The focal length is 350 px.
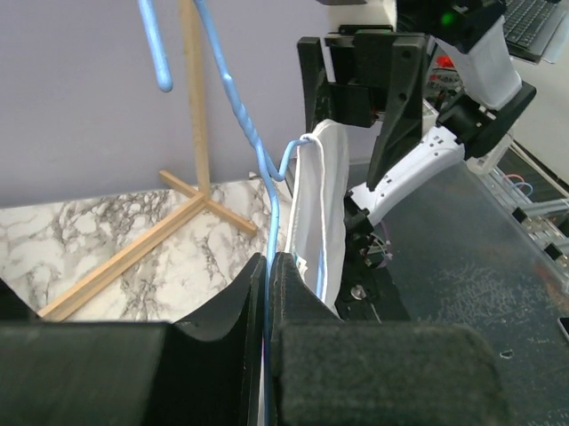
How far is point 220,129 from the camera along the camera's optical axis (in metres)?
0.762

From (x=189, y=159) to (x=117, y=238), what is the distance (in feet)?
0.770

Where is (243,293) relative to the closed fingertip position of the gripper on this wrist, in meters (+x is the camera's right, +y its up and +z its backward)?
(-0.005, -0.003, 0.052)

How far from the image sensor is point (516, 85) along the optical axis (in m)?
0.499

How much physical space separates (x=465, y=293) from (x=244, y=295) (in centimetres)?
69.2

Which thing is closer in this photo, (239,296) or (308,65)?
(239,296)

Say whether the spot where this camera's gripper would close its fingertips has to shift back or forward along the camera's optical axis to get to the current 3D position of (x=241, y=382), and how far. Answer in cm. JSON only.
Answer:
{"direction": "back", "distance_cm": 9.1}

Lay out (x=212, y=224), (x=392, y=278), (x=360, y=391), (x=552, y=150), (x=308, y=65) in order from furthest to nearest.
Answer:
1. (x=552, y=150)
2. (x=212, y=224)
3. (x=392, y=278)
4. (x=308, y=65)
5. (x=360, y=391)

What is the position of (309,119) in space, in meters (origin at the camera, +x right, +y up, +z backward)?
(0.021, 0.094, -0.332)

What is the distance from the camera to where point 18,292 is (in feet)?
1.931

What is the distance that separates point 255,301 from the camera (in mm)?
92

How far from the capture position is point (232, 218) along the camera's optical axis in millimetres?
722

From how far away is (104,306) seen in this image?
585 millimetres

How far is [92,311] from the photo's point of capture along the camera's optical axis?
577 mm

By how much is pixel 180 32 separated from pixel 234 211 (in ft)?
1.161

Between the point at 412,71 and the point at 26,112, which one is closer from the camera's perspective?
the point at 412,71

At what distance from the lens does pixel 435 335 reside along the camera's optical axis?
0.033 metres

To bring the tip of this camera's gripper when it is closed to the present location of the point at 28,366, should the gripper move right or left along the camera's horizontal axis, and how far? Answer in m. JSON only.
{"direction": "left", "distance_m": 0.016}

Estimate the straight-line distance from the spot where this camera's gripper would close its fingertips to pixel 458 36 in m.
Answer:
0.343

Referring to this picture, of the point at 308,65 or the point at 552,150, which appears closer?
the point at 308,65

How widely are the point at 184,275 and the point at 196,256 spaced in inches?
1.85

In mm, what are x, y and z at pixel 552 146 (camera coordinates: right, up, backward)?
(1667, 447, -2169)

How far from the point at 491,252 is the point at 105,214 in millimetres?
826

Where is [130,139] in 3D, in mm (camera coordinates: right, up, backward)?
(-327, 162, -720)

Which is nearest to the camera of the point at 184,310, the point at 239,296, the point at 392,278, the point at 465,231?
the point at 239,296

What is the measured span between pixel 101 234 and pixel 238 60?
17.01 inches

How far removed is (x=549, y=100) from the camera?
211.5cm
